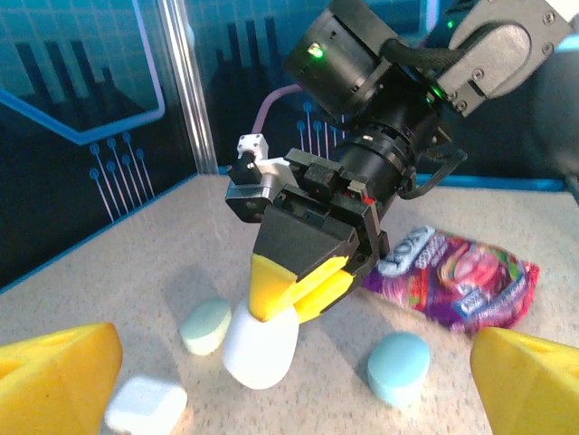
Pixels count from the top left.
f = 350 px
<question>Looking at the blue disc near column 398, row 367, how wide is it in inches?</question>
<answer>~1.7 inches</answer>
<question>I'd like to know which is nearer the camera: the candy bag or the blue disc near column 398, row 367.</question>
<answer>The blue disc</answer>
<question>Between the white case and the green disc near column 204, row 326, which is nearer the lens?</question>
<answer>The white case</answer>
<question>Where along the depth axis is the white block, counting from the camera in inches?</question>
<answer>~10.4 inches</answer>
